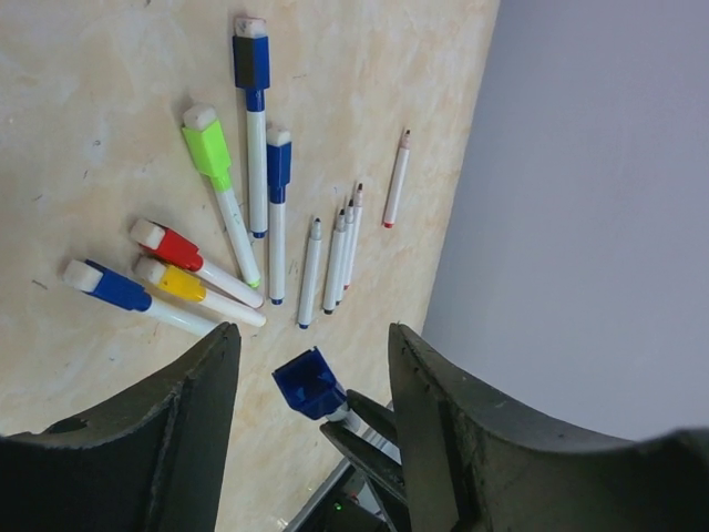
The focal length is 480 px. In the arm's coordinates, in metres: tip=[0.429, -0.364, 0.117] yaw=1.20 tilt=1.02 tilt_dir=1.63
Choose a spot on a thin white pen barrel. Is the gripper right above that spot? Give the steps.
Thin white pen barrel: pixel (236, 229)
Where the gripper would land: (114, 248)
Error right in the picture ≈ 0.065 m
Error up in the picture ≈ -0.013 m, after correcting for the viewing angle (in raw pixels, the point is above the landing spot)
Picture right, in the arm's axes = (cos(yaw), sin(yaw)) = (cos(1.20), sin(1.20)) = (0.362, 0.932)
Picture up, in the arm's axes = (-sin(yaw), cos(yaw)) = (-0.932, 0.362)
Move = error right × picture right + error up × picture up = 0.065 × (0.362, 0.932) + (-0.013) × (-0.932, 0.362) = (0.036, 0.056) m
New position = tip + move = (0.429, -0.364) + (0.036, 0.056) = (0.465, -0.308) m
Distance to move = √(0.036² + 0.056²) = 0.067 m
Lined up (within 0.02 m)? 0.067 ≥ 0.02, so no
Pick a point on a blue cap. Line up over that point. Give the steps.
Blue cap: pixel (311, 390)
Where the gripper would land: (114, 248)
Error right in the picture ≈ -0.021 m, after correcting for the viewing angle (in raw pixels, the point is right of the landing spot)
Error up in the picture ≈ -0.002 m
Picture right, in the arm's axes = (cos(yaw), sin(yaw)) = (cos(1.20), sin(1.20)) = (0.362, 0.932)
Picture up, in the arm's axes = (-sin(yaw), cos(yaw)) = (-0.932, 0.362)
Move = error right × picture right + error up × picture up = -0.021 × (0.362, 0.932) + (-0.002) × (-0.932, 0.362) = (-0.006, -0.020) m
New position = tip + move = (0.429, -0.364) + (-0.006, -0.020) = (0.423, -0.384) m
Distance to move = √((-0.006)² + (-0.020)²) = 0.021 m
Lined up before moving (within 0.02 m)? 0.021 ≥ 0.02, so no
